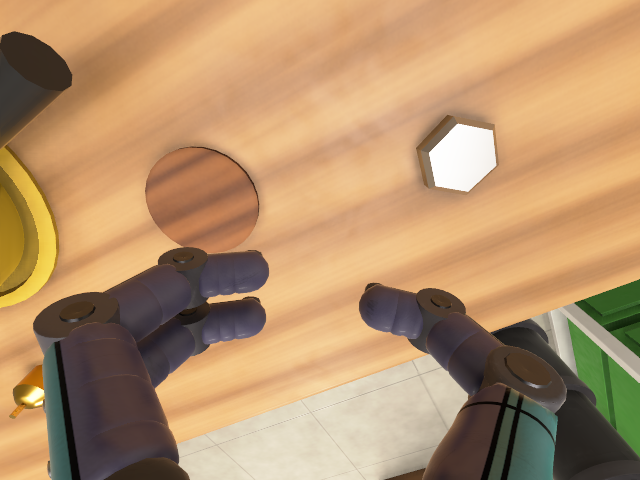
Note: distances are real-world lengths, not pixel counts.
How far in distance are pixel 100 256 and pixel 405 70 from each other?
0.248 m

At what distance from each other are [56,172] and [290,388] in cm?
25.7

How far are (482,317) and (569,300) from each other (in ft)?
0.233

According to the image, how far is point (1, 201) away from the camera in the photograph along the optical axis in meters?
0.200

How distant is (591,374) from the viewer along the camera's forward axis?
131.1 centimetres

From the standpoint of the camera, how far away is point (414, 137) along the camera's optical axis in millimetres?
198

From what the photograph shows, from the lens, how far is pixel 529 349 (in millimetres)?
542

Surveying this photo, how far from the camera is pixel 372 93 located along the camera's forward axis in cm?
18.6

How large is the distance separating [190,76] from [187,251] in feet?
0.501

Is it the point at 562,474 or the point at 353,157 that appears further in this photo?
the point at 562,474

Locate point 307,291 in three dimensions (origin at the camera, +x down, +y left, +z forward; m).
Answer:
(0.042, 0.010, 0.250)

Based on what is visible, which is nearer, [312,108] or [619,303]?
[312,108]

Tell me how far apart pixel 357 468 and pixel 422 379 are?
0.814 metres

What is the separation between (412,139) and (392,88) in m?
0.033

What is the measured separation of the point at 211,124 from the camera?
193mm

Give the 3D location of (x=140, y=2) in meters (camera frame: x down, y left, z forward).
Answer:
(-0.127, 0.096, 0.165)

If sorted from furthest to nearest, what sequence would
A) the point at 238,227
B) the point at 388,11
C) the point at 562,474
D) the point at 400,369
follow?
the point at 400,369, the point at 562,474, the point at 238,227, the point at 388,11

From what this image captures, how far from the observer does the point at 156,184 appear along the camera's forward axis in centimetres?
20.3

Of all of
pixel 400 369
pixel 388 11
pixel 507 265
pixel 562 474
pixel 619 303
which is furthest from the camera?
pixel 400 369

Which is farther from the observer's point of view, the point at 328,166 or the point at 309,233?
the point at 309,233

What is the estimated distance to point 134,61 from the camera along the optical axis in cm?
17.7

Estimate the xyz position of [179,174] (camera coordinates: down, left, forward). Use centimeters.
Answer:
(-4.2, 9.1, 20.0)

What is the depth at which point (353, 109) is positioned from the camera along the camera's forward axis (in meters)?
0.190
